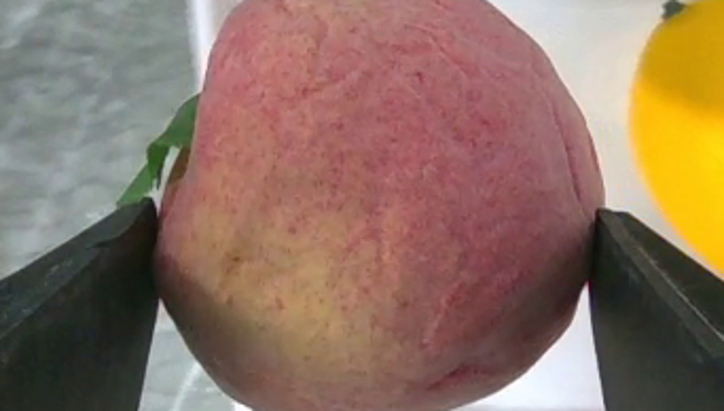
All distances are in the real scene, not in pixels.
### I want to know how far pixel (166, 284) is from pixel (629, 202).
19.0 cm

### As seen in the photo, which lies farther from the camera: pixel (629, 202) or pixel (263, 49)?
pixel (629, 202)

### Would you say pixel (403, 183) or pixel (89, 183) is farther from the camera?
pixel (89, 183)

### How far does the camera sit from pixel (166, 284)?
13.5 cm

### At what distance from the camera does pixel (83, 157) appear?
32.9 cm

